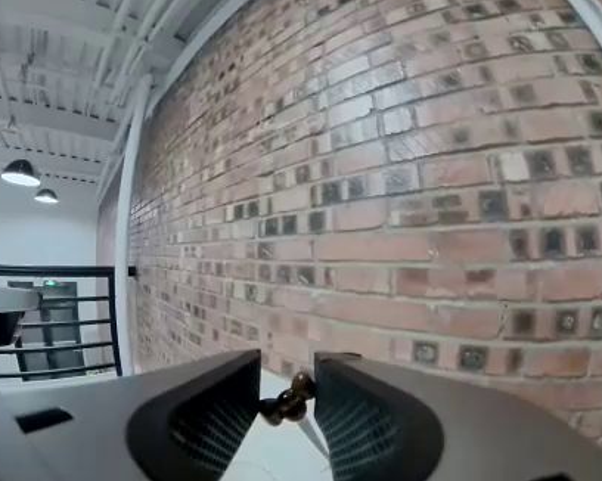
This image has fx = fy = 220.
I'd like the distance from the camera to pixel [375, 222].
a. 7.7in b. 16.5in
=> b. 16.5in
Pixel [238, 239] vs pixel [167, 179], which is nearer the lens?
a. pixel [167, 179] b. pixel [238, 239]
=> b. pixel [238, 239]
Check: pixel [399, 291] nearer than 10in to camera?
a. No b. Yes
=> a. No
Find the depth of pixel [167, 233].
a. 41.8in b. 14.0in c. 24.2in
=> a. 41.8in
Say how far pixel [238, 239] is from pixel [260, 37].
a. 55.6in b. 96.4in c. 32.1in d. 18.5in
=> c. 32.1in
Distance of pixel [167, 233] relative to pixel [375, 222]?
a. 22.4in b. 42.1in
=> b. 42.1in
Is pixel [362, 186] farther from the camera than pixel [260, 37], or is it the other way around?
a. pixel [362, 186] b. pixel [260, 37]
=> b. pixel [260, 37]
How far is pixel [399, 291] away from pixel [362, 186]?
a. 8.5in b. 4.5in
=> a. 8.5in
